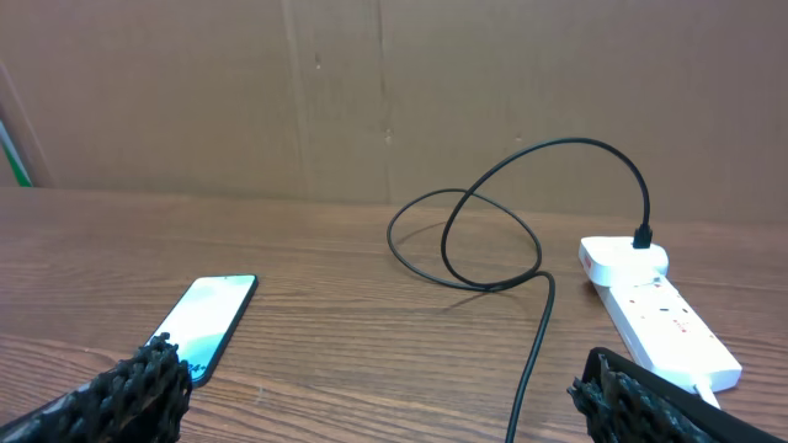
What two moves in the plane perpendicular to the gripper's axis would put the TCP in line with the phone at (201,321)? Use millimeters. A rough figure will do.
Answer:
left 188, down 183
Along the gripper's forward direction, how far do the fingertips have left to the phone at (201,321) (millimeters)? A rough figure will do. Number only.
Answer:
242
